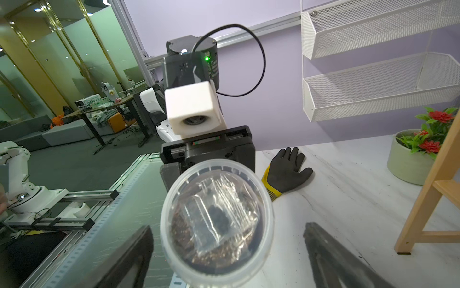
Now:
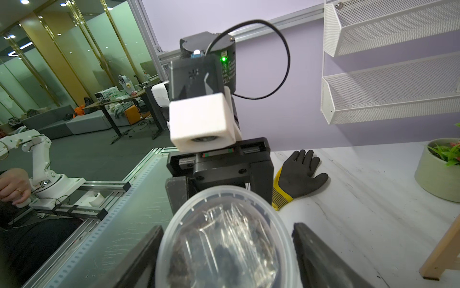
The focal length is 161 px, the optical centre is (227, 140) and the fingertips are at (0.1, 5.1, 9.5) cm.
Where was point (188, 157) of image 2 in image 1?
[180, 147]
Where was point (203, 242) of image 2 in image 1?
[198, 204]
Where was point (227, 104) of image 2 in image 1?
[212, 91]
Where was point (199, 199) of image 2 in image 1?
[192, 172]
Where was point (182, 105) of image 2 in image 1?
[175, 91]
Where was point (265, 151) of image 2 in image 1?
[248, 136]
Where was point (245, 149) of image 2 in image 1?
[230, 136]
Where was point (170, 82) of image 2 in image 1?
[163, 76]
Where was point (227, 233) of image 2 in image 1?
[218, 196]
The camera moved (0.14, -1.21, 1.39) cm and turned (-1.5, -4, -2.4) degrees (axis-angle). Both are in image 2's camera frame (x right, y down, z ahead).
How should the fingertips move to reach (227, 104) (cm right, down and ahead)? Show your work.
Match in image 1: (212, 91)
Lens distortion: small, but non-square pixels can throw off triangulation
Depth ~ 8.6 cm
Right of the camera = (x - centre x) * depth / focal length = (227 - 227) * 8.6 / 161 = 0.0 cm
Down from the camera = (y - centre y) * depth / focal length = (104 - 140) * 8.6 / 161 = -1.9 cm
From the fingertips = (right, down, depth) - fingertips = (0.0, -1.9, 8.6) - (0.1, 5.1, 9.5) = (-0.1, -7.0, -0.9) cm
If I closed now, would that point be between the fingertips? no
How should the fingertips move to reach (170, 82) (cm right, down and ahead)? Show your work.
Match in image 1: (163, 76)
Lens distortion: small
Without the rotation = (163, 76) rotated by (1.5, 4, 2.4) degrees = (178, 70)
Shift in y = 70 - 82 = -12 px
Pixels from centre = 70 - 140 = -70 px
Depth = (focal length * move down - pixels from centre * move ahead) / shift = (161 * (-1.21) - (-70) * 1.39) / (-12) = (-194.81 - (-97.3)) / (-12) = -97.51 / (-12) = 8.1 cm
Right of the camera ~ -2.9 cm
Down from the camera ~ -2.7 cm
From the fingertips = (right, down, depth) - fingertips = (-2.9, -2.7, 8.1) - (0.1, 5.1, 9.5) = (-3.0, -7.8, -1.4) cm
If I closed now, would that point be between the fingertips? no
